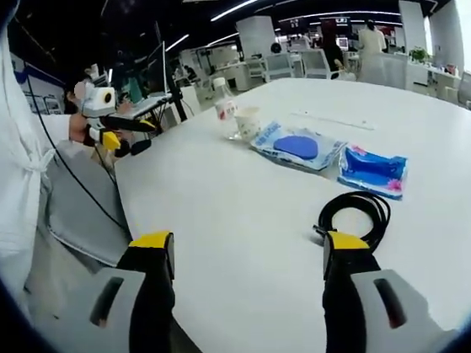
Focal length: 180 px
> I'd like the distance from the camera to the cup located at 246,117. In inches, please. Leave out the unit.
16.7
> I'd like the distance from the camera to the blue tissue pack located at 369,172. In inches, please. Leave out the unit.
10.5
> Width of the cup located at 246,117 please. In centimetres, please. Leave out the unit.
5.5
